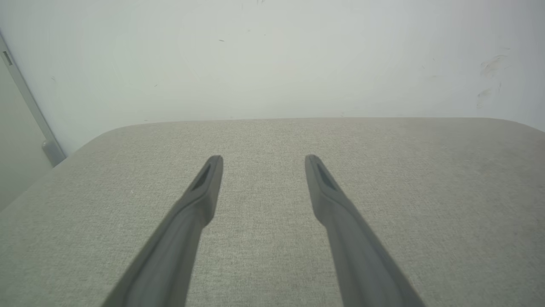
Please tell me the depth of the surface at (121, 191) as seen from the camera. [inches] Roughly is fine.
11
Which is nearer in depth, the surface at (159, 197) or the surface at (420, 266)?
surface at (420, 266)
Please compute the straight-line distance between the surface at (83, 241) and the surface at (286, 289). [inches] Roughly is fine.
9
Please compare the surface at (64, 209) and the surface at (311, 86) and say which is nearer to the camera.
surface at (64, 209)
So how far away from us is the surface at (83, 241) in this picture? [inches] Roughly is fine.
9
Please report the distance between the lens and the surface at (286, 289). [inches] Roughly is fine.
7
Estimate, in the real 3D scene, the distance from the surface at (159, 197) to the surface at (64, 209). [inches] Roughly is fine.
5
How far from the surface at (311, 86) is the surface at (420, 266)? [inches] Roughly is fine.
21
